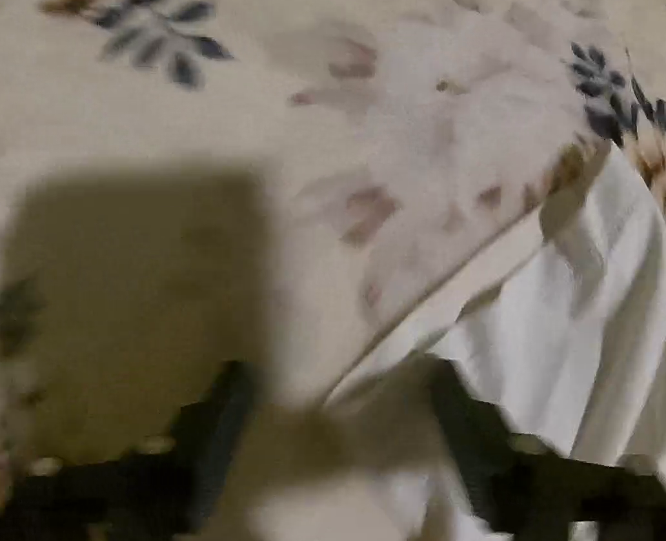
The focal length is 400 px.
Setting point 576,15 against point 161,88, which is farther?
point 576,15

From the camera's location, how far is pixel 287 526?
11.3cm

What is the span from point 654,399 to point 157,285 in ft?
0.704

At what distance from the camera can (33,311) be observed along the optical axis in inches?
4.49

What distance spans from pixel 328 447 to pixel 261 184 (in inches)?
3.50

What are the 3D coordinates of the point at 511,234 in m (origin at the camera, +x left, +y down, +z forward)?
(-0.065, -0.013, 0.134)

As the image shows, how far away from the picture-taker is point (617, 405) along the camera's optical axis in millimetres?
125

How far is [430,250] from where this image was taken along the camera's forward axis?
0.130 meters

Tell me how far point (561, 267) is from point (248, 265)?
115mm

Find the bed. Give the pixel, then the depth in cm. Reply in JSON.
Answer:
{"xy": [272, 19], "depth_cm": 13.7}

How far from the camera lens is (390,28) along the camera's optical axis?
0.465ft

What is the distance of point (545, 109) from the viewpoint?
0.474 ft

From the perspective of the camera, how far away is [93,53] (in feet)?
0.419

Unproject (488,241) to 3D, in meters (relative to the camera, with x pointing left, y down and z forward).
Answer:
(-0.055, -0.010, 0.133)

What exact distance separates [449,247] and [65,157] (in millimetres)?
147

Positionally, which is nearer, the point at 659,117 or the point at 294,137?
the point at 294,137

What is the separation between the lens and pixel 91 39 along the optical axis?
12.9 centimetres

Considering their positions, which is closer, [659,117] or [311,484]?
[311,484]
